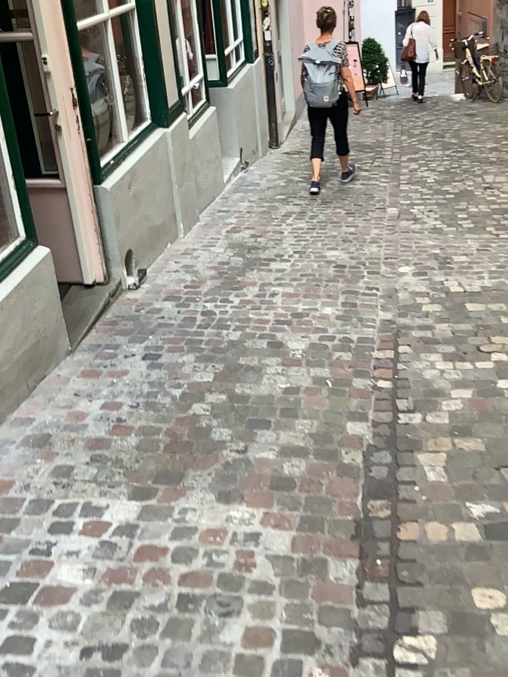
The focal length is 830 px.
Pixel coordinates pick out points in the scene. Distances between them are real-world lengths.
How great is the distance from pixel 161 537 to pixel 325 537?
1.56 ft

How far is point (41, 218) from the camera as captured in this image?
173 inches

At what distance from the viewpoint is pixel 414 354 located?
367cm

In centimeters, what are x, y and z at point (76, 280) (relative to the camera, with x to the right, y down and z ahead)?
(-96, -31, 448)

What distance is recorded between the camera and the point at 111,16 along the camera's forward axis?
460 cm

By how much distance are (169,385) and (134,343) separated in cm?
51

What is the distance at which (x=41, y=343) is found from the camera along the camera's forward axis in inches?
139

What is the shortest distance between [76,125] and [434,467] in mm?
2599

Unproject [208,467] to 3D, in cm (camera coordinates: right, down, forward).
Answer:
(-15, 43, 284)

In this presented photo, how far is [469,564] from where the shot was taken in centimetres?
232

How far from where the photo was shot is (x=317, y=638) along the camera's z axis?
6.84 ft

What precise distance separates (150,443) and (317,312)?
1.46m

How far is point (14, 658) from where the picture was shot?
6.67 feet

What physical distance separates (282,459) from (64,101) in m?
2.28

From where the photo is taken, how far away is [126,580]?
2295mm

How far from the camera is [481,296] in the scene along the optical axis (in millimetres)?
4330

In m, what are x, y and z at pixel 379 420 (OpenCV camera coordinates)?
(0.47, 0.31, 3.12)
